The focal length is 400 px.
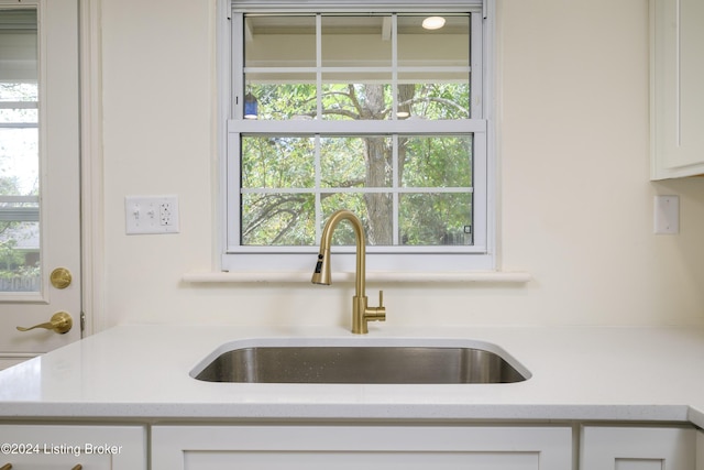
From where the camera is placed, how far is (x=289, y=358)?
1.18 meters

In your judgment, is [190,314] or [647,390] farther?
[190,314]

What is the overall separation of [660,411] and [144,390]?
3.02 feet

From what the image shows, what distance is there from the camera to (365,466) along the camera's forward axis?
731 millimetres

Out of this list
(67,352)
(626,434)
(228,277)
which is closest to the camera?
(626,434)

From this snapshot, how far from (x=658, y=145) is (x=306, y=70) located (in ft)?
3.77

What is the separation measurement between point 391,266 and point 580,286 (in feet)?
1.98

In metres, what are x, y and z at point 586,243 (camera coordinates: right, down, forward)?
(0.75, 0.03, 1.29)

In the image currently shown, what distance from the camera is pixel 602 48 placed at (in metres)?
1.28

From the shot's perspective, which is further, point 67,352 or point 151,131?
point 151,131

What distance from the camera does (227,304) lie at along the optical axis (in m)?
1.30

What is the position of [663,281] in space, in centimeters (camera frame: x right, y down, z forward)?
(99, 15, 128)

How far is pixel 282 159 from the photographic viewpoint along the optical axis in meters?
1.40

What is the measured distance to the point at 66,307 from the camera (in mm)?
1294

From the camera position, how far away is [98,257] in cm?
130

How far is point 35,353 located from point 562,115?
1.84 meters

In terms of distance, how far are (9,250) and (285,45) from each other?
1.14 metres

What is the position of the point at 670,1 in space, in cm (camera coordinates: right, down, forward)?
(92, -67, 116)

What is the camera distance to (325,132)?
1.37 m

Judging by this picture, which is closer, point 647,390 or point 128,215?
point 647,390

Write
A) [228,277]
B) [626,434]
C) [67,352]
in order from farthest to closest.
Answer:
[228,277] > [67,352] > [626,434]

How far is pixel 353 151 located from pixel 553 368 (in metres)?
0.89

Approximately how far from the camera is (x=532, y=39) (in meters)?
1.29
